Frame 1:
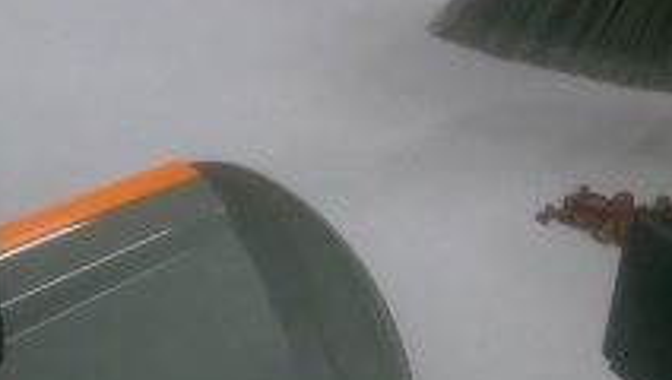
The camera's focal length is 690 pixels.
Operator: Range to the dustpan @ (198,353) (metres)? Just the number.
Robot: 0.191
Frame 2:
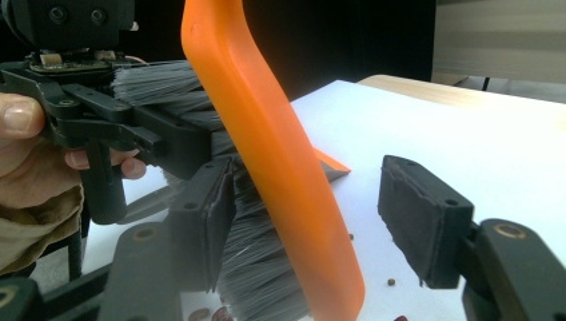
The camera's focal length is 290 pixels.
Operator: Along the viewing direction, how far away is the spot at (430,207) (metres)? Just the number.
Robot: 0.068
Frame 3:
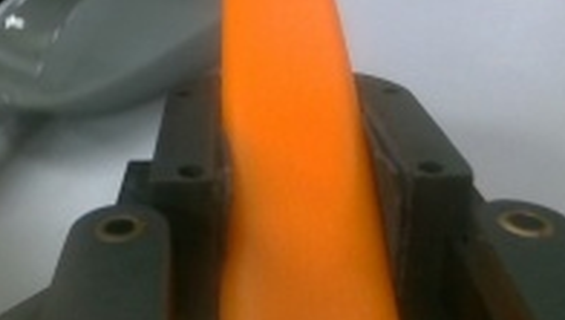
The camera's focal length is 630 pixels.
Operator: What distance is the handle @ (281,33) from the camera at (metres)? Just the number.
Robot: 0.092
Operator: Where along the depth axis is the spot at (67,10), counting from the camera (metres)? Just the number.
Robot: 0.381
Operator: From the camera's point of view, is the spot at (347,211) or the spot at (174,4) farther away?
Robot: spot at (174,4)
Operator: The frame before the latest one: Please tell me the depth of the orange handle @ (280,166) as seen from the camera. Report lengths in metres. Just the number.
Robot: 0.091
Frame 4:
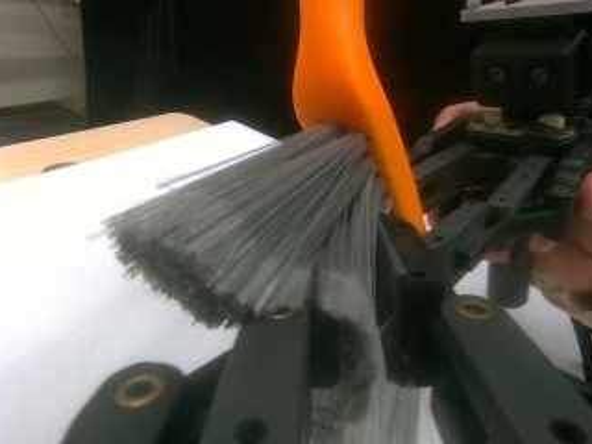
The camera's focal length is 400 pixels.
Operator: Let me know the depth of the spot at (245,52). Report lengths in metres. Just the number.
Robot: 1.127
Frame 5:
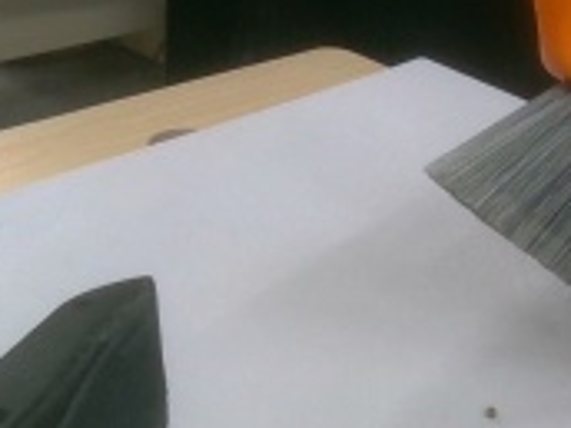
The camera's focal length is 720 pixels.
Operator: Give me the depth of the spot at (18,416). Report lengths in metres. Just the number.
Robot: 0.065
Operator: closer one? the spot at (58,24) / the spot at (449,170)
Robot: spot at (449,170)
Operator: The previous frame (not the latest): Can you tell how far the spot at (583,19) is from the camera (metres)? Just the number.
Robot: 0.157
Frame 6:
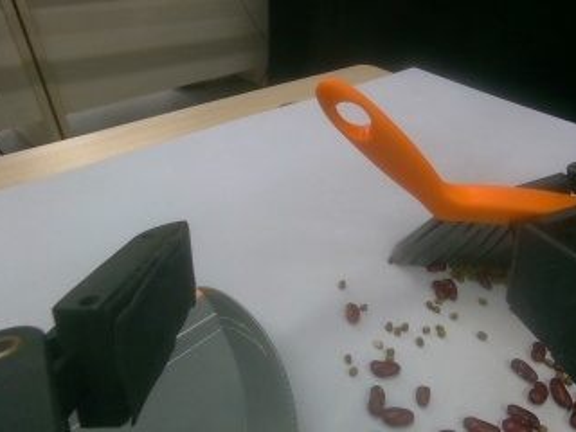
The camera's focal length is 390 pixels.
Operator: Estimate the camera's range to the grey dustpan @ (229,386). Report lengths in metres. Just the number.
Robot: 0.205
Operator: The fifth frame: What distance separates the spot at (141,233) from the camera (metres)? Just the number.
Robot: 0.379
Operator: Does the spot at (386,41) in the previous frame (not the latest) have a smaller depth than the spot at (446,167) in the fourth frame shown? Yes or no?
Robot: No.
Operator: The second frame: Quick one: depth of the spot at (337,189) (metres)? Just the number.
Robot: 0.317
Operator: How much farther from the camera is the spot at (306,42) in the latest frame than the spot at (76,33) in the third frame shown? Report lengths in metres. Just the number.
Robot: 1.119
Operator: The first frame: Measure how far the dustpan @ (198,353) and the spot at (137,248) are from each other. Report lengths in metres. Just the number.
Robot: 0.042
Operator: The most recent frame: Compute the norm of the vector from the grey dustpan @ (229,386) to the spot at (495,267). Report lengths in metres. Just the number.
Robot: 0.204
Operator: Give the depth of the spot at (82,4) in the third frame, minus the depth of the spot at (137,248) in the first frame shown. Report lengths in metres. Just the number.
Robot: 0.174
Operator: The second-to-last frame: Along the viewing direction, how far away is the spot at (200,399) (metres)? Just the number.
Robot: 0.286
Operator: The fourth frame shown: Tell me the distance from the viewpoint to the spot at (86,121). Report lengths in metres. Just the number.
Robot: 1.521
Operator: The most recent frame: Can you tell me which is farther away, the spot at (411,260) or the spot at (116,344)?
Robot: spot at (411,260)
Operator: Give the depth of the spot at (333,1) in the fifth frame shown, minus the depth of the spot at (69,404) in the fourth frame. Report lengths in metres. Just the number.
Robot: 1.211
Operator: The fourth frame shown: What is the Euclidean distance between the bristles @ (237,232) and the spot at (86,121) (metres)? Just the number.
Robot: 1.673
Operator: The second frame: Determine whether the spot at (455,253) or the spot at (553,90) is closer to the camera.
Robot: spot at (455,253)
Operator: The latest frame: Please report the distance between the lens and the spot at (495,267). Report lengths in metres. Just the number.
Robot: 0.278
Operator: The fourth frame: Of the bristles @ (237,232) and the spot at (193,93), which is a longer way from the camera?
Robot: spot at (193,93)
